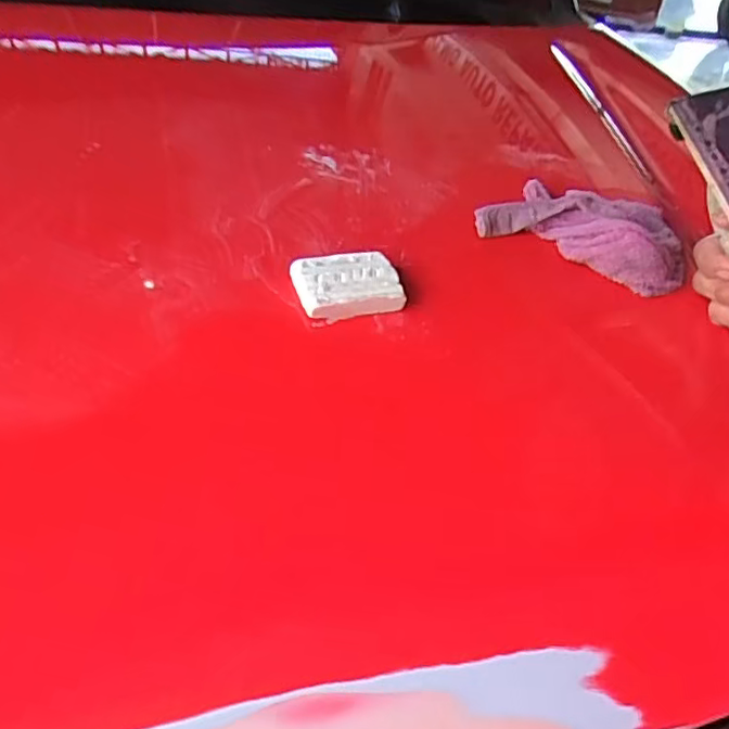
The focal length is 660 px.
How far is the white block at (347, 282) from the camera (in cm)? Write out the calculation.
Opposite edges: (296, 293), (400, 276)
Physical size ≈ 7.4 cm
Size in the image = sqrt((400 - 296)^2 + (293 - 276)^2) = 105 px
Depth = focal length * physical size / size in the image = 660 * 7.4 / 105 = 46.5 cm
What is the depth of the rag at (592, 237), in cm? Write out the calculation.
Opposite edges: (476, 209), (682, 284)
Physical size ≈ 19.0 cm
Size in the image = sqrt((682 - 476)^2 + (284 - 209)^2) = 219 px
Depth = focal length * physical size / size in the image = 660 * 19.0 / 219 = 57.3 cm
